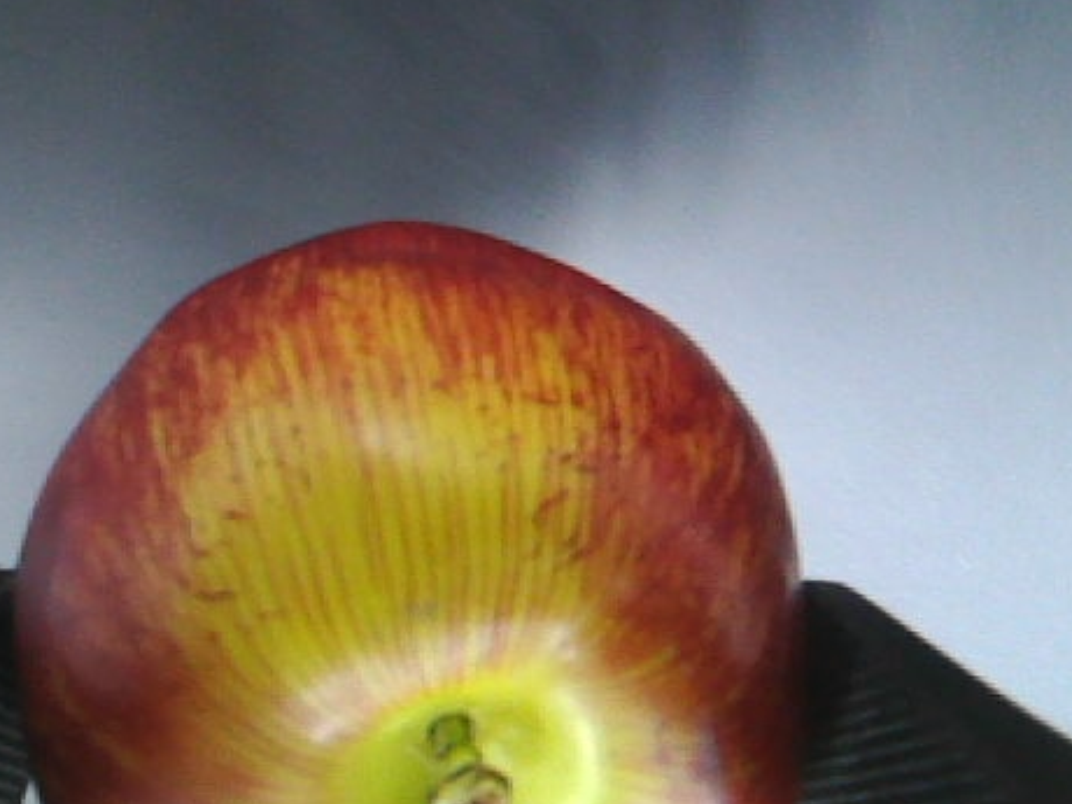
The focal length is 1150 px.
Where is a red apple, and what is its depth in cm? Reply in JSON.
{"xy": [411, 642], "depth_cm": 9.2}
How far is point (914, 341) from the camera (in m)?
0.235
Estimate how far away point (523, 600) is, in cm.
9.3
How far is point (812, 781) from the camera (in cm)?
11.1
